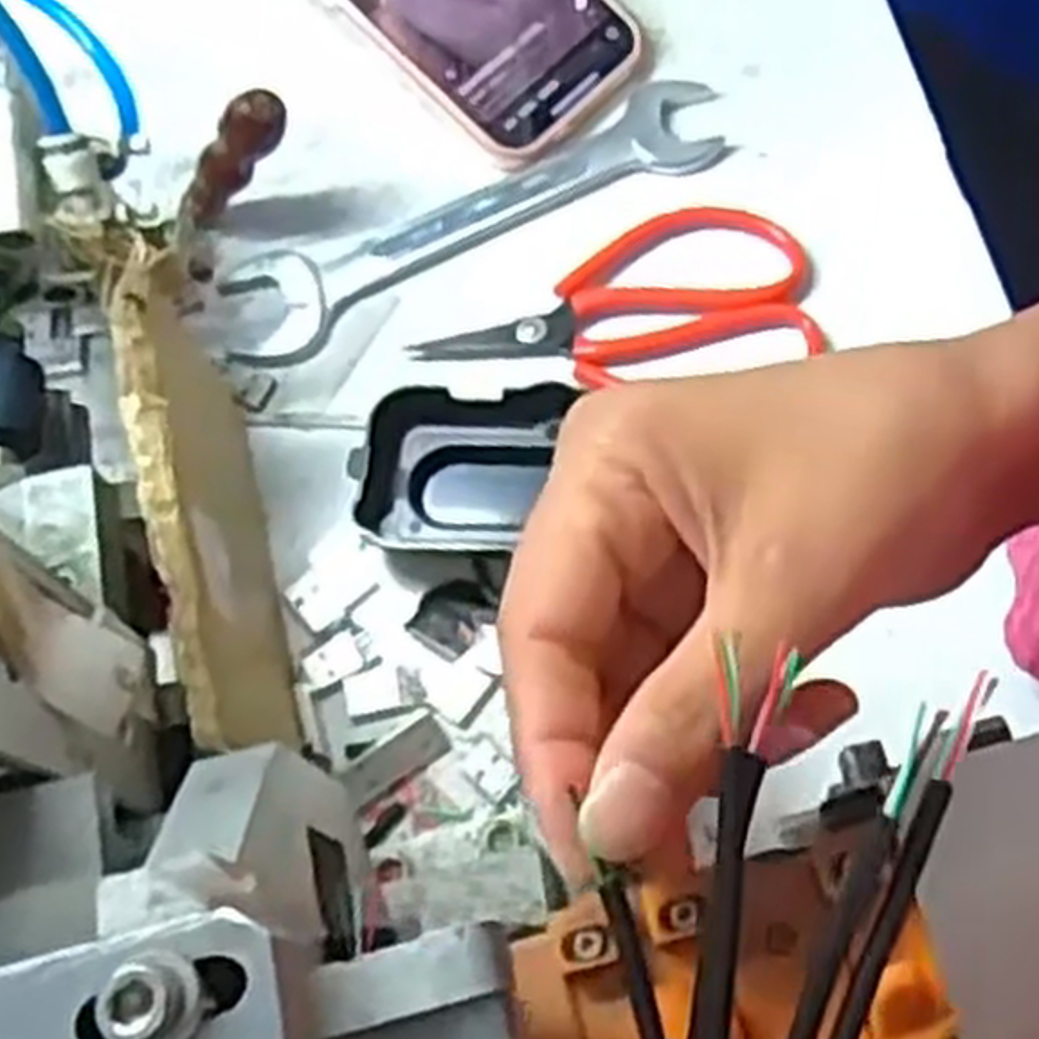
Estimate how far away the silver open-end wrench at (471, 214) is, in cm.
47.3
